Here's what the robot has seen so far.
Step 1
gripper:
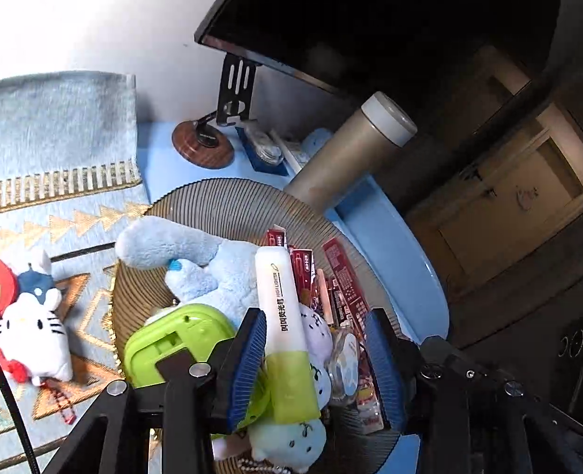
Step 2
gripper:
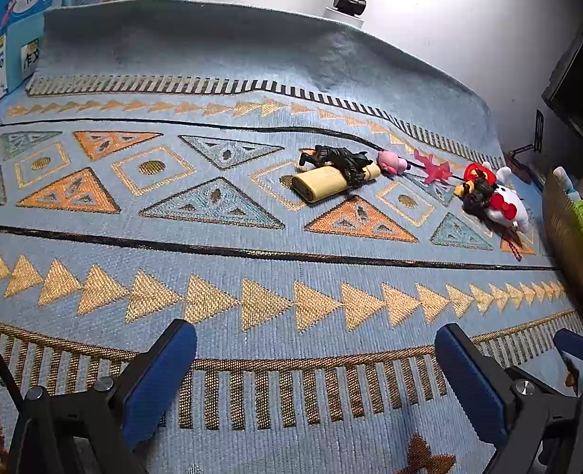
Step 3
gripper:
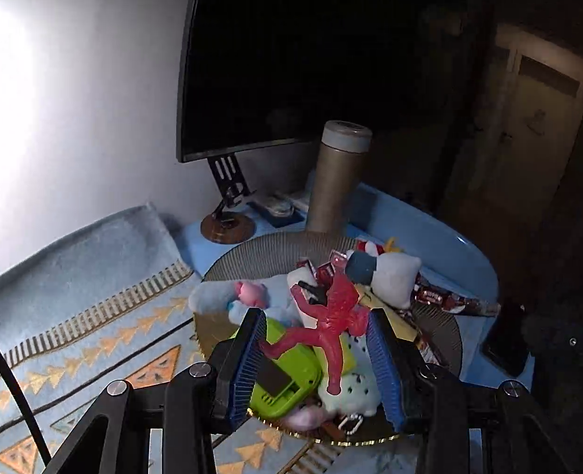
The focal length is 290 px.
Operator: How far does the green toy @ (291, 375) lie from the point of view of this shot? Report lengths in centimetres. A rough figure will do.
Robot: 18 centimetres.
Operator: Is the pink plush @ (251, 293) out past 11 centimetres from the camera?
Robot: Yes.
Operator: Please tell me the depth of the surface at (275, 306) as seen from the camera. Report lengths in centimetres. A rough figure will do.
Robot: 24 centimetres.
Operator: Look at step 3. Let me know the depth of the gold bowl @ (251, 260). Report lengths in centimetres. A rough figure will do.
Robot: 33 centimetres.
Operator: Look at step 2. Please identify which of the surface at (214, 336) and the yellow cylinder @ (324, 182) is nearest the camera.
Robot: The surface at (214, 336).
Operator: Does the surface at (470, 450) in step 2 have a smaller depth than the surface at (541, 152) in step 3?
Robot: Yes.
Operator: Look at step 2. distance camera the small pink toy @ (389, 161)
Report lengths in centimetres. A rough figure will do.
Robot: 24 centimetres.
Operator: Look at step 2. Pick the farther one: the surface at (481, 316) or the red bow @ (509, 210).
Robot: The red bow @ (509, 210).
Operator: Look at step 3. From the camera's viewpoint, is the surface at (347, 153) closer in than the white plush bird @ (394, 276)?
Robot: No.
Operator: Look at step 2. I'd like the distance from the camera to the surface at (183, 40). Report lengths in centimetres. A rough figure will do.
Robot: 23 centimetres.
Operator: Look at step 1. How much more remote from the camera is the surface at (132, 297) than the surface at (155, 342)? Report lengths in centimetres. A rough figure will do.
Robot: 2 centimetres.
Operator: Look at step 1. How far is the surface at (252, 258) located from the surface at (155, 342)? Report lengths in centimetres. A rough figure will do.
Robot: 9 centimetres.
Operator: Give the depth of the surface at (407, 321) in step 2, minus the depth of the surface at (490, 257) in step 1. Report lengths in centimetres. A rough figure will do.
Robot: -274 centimetres.
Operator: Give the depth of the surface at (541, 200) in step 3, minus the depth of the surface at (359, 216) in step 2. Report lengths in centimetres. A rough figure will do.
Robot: 218 centimetres.
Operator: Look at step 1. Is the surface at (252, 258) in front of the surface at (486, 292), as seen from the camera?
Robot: Yes.
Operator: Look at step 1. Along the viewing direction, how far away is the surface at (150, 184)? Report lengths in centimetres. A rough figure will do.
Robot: 28 centimetres.
